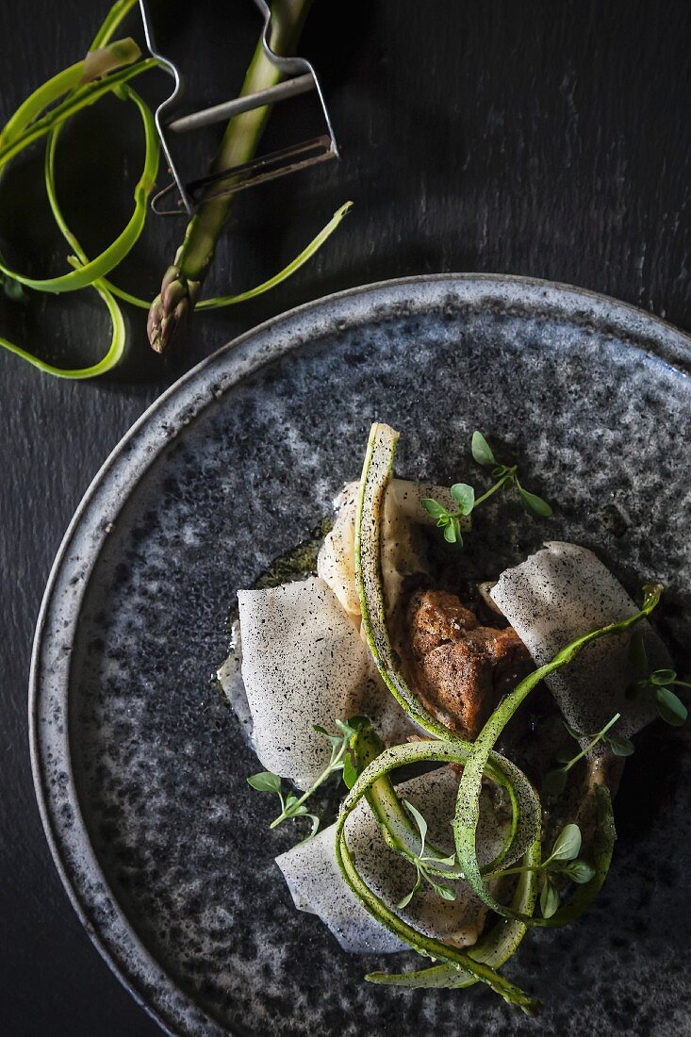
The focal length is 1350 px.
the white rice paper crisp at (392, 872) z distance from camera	43 centimetres
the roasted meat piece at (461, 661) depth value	42 centimetres
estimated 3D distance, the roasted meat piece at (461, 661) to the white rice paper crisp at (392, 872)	7 centimetres
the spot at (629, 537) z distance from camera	44 centimetres
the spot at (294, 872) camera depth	44 centimetres
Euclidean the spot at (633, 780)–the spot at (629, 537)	8 centimetres
